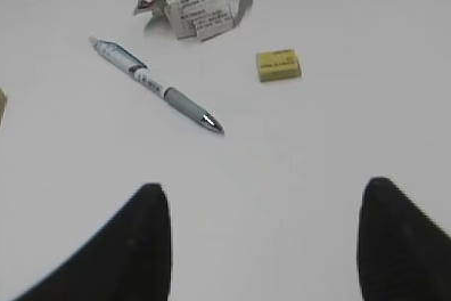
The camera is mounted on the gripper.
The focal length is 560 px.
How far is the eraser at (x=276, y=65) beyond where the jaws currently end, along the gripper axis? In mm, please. 311 mm
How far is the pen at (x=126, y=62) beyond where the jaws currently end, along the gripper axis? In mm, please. 326 mm
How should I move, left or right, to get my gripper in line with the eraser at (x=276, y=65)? right
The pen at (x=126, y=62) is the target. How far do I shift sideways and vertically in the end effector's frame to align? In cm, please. left by 11 cm / down by 8 cm
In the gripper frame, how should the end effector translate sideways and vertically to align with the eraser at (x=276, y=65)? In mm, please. right by 13 mm / down by 78 mm
